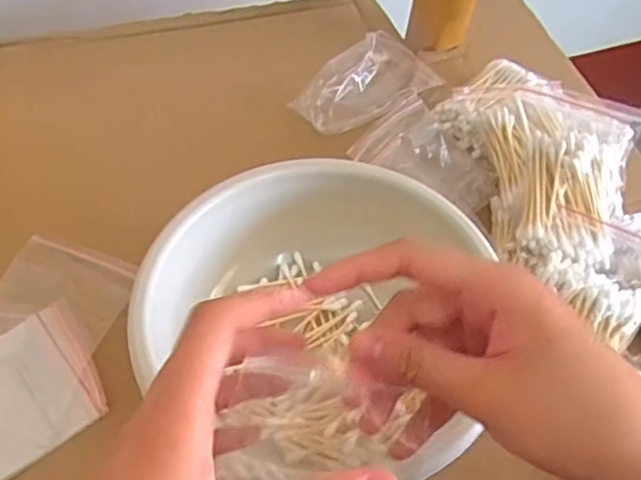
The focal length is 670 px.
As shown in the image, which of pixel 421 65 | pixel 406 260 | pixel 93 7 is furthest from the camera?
pixel 93 7

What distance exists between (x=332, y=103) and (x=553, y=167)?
0.172 metres

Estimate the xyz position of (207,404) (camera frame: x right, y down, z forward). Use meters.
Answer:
(-0.034, 0.049, 0.201)

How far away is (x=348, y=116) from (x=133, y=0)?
34.1 centimetres

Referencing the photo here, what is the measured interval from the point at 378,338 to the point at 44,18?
58.7 cm

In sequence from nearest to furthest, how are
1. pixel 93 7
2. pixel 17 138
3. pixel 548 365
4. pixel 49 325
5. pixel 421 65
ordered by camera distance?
pixel 548 365 < pixel 49 325 < pixel 17 138 < pixel 421 65 < pixel 93 7

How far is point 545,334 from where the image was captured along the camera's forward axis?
0.222 metres

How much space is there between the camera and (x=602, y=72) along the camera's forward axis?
1.259 metres

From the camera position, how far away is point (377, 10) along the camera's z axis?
1.928 ft

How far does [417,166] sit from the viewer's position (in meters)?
0.459

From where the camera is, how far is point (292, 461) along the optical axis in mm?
349

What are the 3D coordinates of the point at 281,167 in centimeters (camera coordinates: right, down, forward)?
(-2.2, -4.1, 38.1)

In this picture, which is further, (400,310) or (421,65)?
(421,65)

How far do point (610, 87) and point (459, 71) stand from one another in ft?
2.809

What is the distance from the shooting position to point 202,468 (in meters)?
0.192

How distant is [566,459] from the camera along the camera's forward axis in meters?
0.215

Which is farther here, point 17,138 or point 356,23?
point 356,23

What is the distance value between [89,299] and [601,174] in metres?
0.323

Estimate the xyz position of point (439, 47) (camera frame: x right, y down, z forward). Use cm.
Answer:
(9.8, -15.9, 54.7)

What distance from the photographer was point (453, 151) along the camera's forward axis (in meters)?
0.487

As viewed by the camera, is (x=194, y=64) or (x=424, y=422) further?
(x=194, y=64)

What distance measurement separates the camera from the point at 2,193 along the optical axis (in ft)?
1.516

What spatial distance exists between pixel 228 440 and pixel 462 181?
0.228 metres
